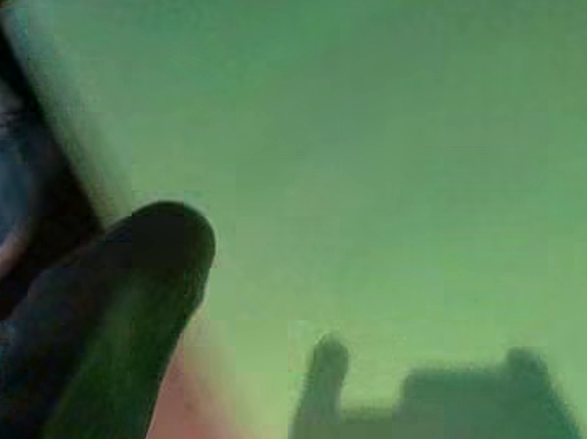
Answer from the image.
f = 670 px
does the camera sit more than 200 mm from the spot at <173, 290>
a: No
b: Yes

a

What's the 3D distance the spot at <343, 150> to the spot at <464, 256>?
a: 86 mm
b: 171 mm
c: 121 mm

a

So which is further, the spot at <343, 150> or the spot at <516, 257>?
a: the spot at <516, 257>
b: the spot at <343, 150>

b

